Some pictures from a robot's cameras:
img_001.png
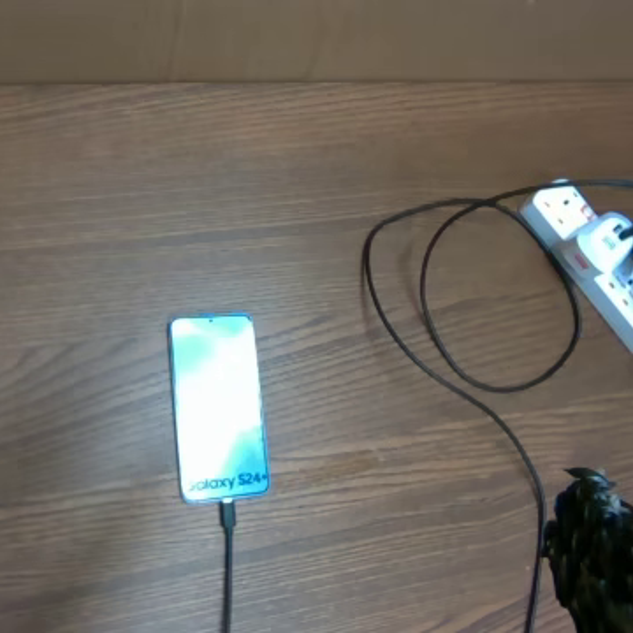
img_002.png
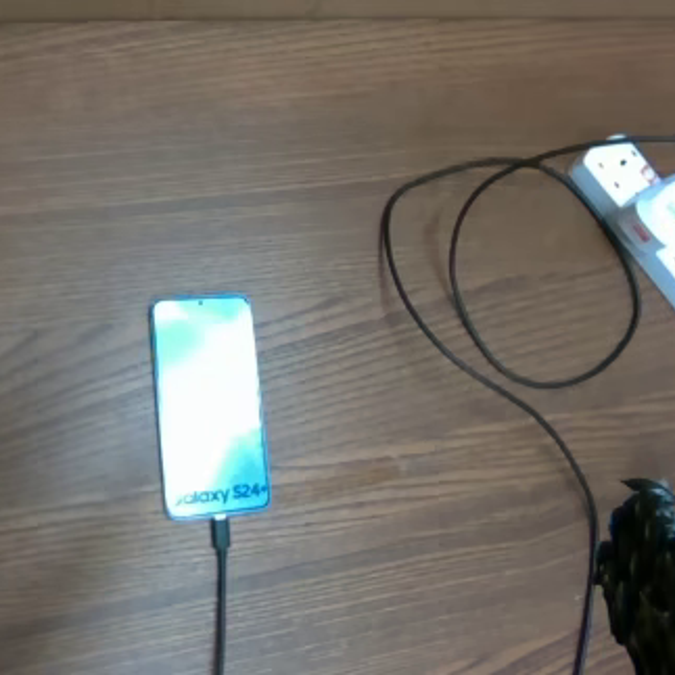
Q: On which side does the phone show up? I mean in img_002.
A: Left
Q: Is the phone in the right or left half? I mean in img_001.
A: Left
